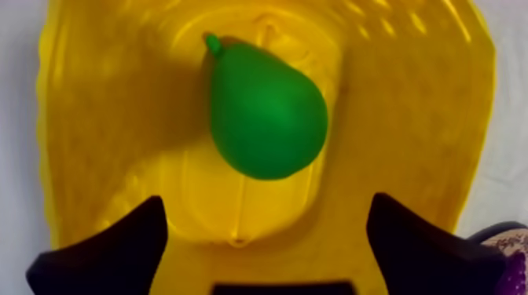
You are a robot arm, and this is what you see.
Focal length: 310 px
A gripper closing on the pear needs an opening of about 5.9 centimetres.
From the lens, the pear is about 13.8 centimetres away.
